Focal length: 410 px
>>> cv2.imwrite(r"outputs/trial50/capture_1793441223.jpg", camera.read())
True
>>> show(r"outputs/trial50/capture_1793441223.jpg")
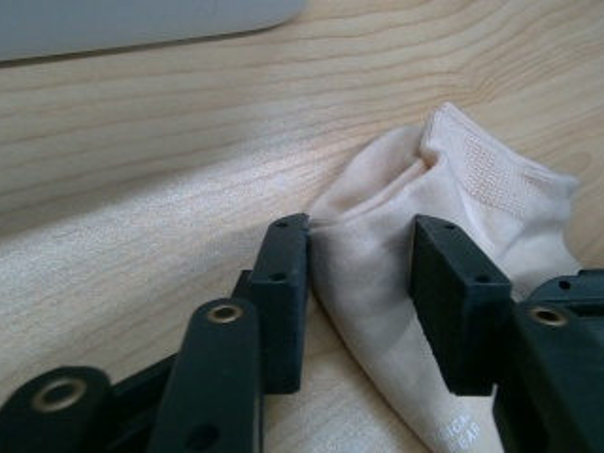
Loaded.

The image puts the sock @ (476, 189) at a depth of 0.116m.
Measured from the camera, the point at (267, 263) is 0.077m away.
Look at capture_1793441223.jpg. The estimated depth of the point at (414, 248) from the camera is 0.096m.
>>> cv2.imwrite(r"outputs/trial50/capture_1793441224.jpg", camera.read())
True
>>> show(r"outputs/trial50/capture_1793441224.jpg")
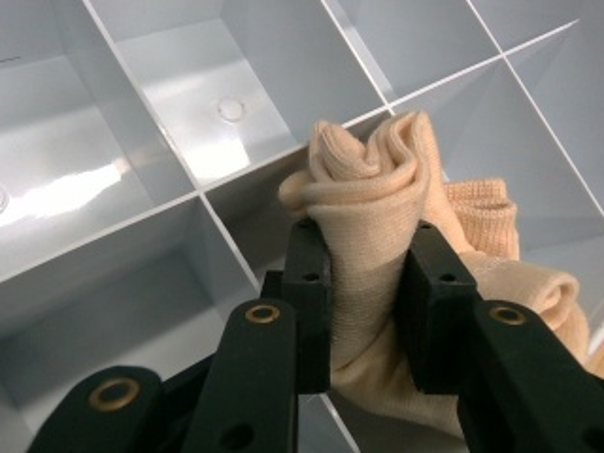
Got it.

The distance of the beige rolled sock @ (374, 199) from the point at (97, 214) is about 0.095m.
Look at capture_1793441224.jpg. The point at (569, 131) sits 0.190m from the camera.
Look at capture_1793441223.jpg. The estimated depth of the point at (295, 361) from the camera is 0.074m.
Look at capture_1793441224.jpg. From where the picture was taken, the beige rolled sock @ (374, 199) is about 0.087m away.
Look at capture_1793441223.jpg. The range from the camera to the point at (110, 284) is 0.093m.
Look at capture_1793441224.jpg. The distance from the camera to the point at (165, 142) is 0.094m.
